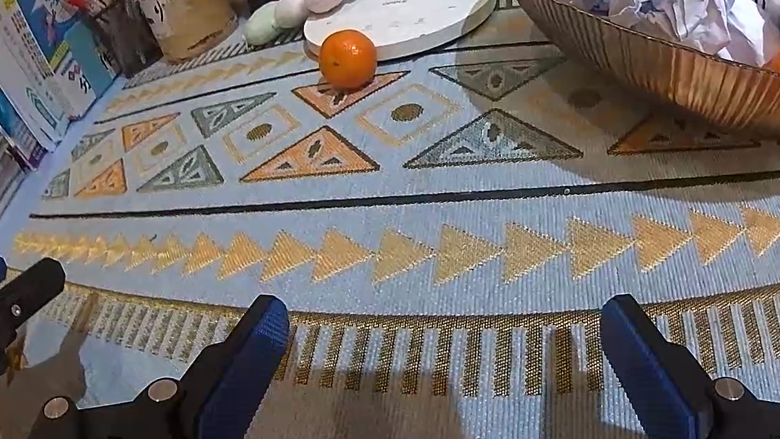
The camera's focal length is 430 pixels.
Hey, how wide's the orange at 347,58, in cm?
~3.8 cm
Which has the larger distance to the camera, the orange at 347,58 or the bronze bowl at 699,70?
the orange
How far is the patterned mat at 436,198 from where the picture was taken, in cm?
~19.2 cm
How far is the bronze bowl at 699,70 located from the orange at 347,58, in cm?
~19.3 cm
